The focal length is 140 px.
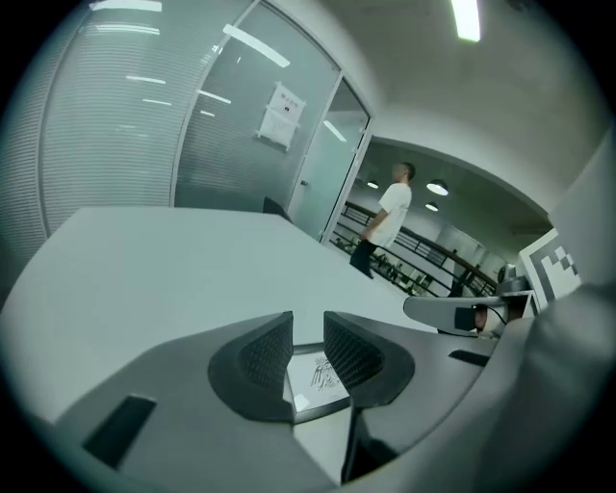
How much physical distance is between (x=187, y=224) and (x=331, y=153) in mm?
2369

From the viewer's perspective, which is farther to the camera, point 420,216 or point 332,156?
point 420,216

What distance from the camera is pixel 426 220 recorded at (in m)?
5.61

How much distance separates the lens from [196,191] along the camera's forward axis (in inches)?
36.32

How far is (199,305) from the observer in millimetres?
226

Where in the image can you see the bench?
(144, 259)

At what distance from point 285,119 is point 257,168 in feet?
1.69

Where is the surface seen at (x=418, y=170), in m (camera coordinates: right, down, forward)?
(4.025, -2.744, 4.325)

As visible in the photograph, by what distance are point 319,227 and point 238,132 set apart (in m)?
1.96

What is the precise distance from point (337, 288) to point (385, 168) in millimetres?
6730

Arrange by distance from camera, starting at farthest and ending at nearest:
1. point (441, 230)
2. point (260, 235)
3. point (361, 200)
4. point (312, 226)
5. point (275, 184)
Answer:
point (361, 200), point (441, 230), point (312, 226), point (275, 184), point (260, 235)

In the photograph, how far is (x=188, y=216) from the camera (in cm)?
48.6

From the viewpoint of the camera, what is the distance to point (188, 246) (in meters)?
0.34

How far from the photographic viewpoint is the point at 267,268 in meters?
0.41

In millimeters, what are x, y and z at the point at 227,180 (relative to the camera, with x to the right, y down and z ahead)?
(-676, -532, 1055)

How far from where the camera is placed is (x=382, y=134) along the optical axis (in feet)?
6.20

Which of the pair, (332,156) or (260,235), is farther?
(332,156)

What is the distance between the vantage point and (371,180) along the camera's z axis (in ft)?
19.64
